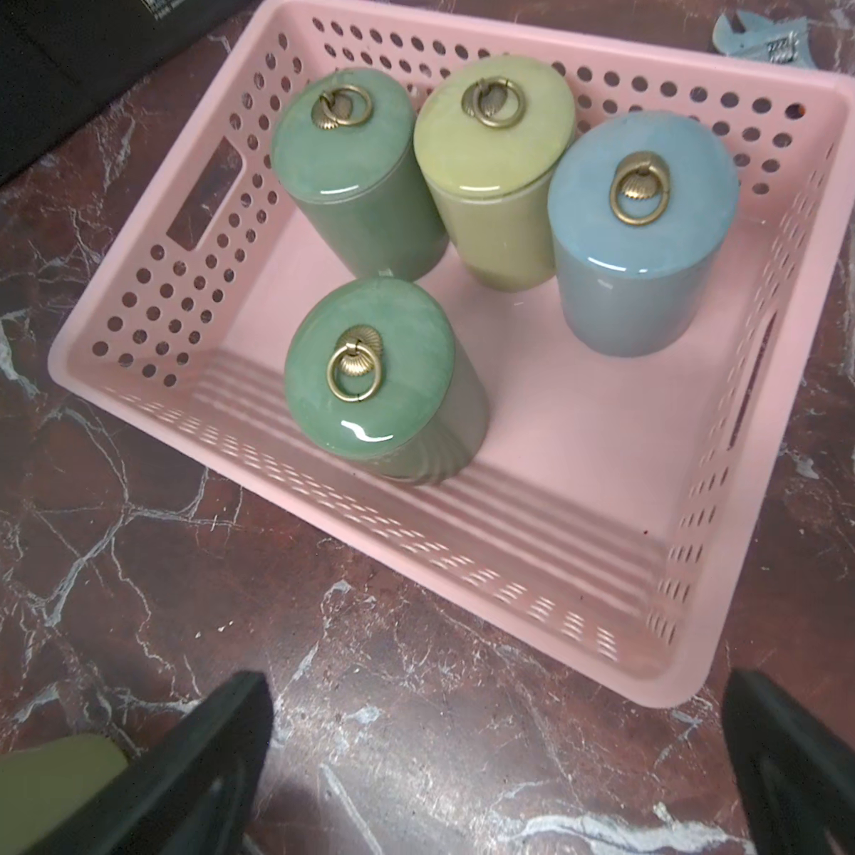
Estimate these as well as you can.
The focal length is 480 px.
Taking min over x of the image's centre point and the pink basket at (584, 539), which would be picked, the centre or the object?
the centre
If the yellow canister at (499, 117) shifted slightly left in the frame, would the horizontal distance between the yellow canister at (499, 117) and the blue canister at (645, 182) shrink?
no
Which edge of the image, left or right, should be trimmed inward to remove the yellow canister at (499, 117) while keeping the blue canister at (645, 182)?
left
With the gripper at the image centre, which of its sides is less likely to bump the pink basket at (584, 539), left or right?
left
